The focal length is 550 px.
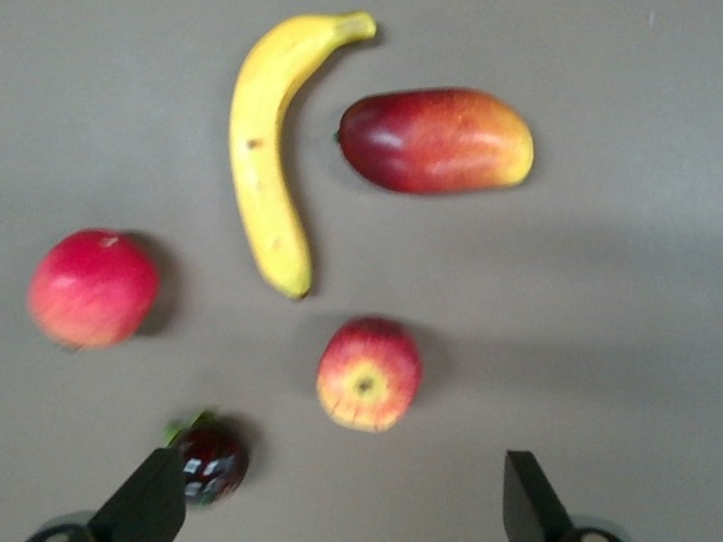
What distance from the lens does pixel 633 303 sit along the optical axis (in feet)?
1.227

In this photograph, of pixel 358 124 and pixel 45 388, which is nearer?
pixel 358 124

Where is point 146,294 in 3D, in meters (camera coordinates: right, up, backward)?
(-0.146, -0.016, -0.375)

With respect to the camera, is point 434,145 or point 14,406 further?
point 14,406

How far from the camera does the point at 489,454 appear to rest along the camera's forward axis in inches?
15.83

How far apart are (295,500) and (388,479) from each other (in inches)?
2.99

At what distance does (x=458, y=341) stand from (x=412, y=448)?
0.090 meters

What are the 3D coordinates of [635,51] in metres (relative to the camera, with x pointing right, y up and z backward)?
(0.180, 0.144, -0.350)

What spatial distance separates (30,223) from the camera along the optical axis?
1.365ft

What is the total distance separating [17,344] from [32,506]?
0.138 m

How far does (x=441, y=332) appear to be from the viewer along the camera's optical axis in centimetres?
39.3

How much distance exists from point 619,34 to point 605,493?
12.76 inches

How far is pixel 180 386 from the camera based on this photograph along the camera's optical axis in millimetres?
422

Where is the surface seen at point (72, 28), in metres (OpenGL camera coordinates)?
(-0.206, 0.172, -0.391)

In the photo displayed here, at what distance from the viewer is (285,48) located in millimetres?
344

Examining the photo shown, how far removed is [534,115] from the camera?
363 mm

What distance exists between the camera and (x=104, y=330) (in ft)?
1.180

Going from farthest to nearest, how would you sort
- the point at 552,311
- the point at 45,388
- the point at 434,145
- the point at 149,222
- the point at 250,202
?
the point at 45,388 > the point at 149,222 > the point at 552,311 > the point at 250,202 > the point at 434,145

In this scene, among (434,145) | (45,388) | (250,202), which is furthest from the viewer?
(45,388)

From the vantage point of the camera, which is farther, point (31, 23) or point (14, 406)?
point (14, 406)

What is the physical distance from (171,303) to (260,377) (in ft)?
0.283

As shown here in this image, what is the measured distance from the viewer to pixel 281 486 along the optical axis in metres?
0.426

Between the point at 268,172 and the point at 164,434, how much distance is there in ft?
0.741
